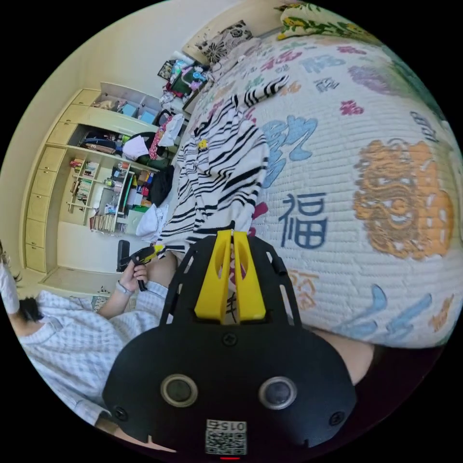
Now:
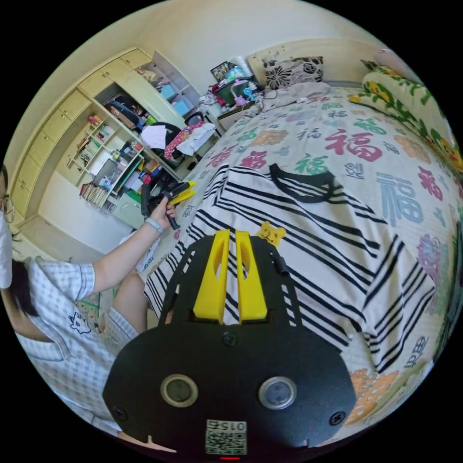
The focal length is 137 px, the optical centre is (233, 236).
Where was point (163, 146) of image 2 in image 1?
[146, 151]
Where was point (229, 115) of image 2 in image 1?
[191, 101]
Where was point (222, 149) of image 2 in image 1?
[194, 122]
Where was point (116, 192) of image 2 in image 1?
[123, 212]
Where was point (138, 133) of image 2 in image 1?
[120, 154]
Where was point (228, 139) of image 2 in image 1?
[196, 114]
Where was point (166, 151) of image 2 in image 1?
[150, 153]
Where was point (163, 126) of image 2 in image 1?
[139, 136]
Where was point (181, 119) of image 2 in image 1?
[152, 126]
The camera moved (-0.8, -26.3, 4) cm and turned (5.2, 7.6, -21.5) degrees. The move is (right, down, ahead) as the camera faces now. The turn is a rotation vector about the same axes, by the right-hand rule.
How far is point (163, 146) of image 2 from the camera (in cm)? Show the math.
In image 1: (146, 151)
Lens distortion: too large to triangulate
Depth by eye ≈ 124.9 cm
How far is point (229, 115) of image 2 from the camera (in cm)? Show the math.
In image 1: (191, 101)
Lens distortion: too large to triangulate
Depth by eye ≈ 125.4 cm
